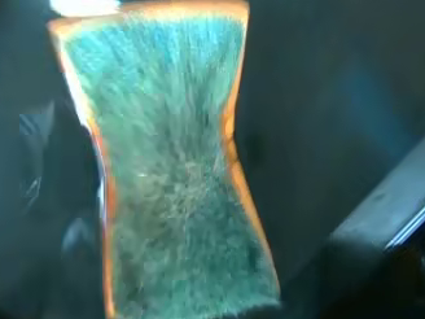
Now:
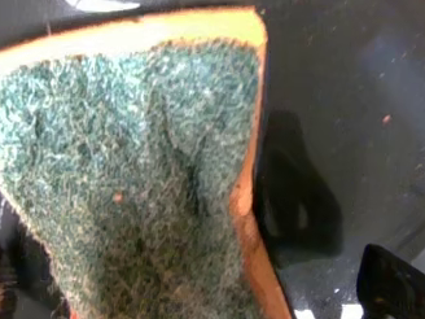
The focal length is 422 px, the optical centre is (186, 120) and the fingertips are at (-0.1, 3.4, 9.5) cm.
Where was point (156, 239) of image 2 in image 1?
[178, 131]
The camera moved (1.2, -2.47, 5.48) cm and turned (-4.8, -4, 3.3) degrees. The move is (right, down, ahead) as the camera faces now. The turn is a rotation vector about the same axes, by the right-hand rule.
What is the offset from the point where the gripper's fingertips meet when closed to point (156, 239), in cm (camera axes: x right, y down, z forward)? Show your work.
Match in image 1: (178, 131)
Lens distortion: small
Corrected for the turn = (178, 131) rotated by (4.8, 4, -3.3) degrees = (207, 95)
Disparity in y = 95 - 239 = -144 px
Pixels from centre = 95 - 120 = -25 px
Depth = (focal length * move down - pixels from centre * move ahead) / disparity = (422 * (-2.47) - (-25) * 5.48) / (-144) = (-1042.34 - (-137)) / (-144) = -905.34 / (-144) = 6.3 cm
Right of the camera = (x - centre x) * depth / focal length = (156 - 186) * 6.3 / 422 = -0.4 cm
Down from the camera = (y - centre y) * depth / focal length = (239 - 120) * 6.3 / 422 = 1.8 cm
Offset = (right, down, depth) - fingertips = (-0.4, 1.8, 6.3) - (-0.1, 3.4, 9.5) = (-0.3, -1.6, -3.2) cm
Would closing now pinch that exact spot? no
